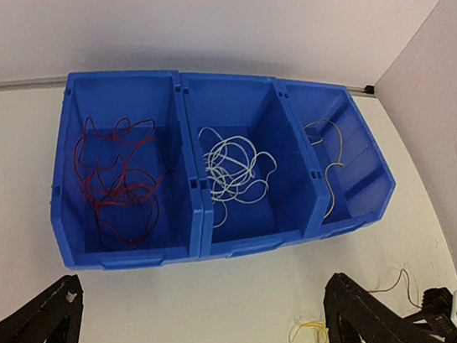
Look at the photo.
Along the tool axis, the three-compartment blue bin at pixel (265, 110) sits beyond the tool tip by 36.6 cm.
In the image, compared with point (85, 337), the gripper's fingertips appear higher.
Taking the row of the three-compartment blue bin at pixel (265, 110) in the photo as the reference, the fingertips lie below it.
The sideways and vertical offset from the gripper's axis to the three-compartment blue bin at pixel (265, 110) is 9.6 cm right and 4.6 cm down.
